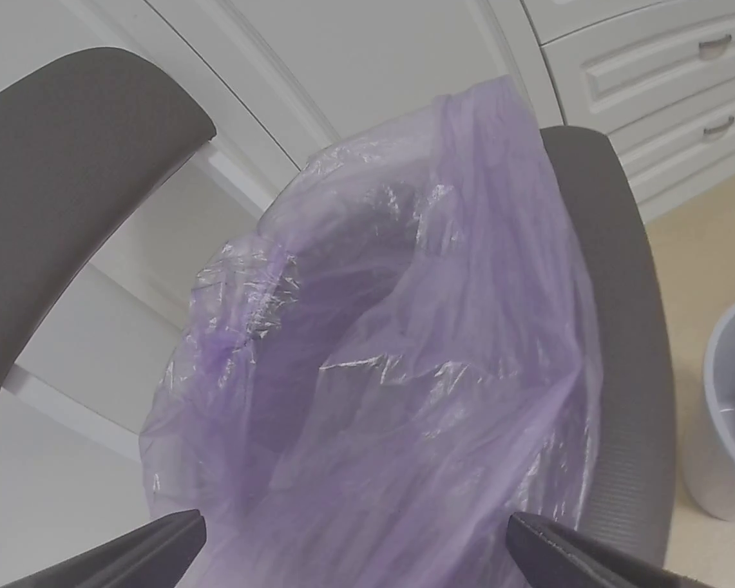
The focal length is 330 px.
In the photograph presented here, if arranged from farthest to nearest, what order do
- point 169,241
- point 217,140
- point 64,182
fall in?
point 169,241
point 217,140
point 64,182

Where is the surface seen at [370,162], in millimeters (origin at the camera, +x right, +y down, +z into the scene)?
(3, -104, 261)

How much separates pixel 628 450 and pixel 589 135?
9.75 inches

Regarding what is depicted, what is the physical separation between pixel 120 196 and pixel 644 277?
41.7 centimetres

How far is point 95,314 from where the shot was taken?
0.533m

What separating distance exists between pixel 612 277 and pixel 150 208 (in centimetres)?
58.0

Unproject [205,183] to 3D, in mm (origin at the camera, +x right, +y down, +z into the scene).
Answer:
(-220, -159, 431)

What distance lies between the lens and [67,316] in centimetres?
49.2

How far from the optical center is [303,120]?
1.466 ft

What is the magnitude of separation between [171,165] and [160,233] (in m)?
0.209

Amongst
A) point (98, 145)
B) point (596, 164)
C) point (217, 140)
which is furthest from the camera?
point (217, 140)

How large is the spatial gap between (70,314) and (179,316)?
218mm

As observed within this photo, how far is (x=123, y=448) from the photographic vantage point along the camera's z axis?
24.8 cm

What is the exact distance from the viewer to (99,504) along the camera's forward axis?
403 millimetres

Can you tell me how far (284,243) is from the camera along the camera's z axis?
0.267 metres

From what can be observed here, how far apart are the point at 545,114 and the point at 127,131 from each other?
0.567 m

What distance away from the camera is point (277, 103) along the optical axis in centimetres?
42.6

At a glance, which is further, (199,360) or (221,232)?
(221,232)

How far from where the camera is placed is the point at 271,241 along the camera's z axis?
27.0 cm

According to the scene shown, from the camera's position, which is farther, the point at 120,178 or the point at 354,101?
the point at 354,101

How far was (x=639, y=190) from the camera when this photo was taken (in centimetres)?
56.9

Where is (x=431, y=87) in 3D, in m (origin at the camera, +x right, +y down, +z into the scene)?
(0.091, -0.293, 0.440)

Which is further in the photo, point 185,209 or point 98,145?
point 185,209
